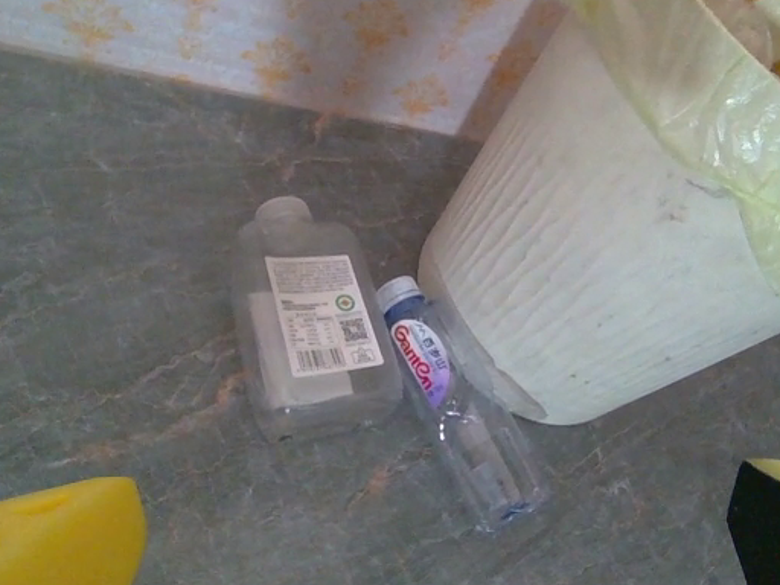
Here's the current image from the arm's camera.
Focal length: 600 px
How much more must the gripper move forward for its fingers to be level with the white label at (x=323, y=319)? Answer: About 0.257 meters, forward only.
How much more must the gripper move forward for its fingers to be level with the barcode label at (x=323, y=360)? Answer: About 0.231 meters, forward only.
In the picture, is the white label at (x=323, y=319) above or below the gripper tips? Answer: The white label at (x=323, y=319) appears above the gripper tips in the picture.
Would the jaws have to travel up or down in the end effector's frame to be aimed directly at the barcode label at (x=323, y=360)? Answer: Go down.
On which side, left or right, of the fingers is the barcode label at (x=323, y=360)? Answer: Should be left.
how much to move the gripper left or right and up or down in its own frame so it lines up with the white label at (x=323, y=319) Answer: Move the gripper 0.070 meters to the left and 0.120 meters down.
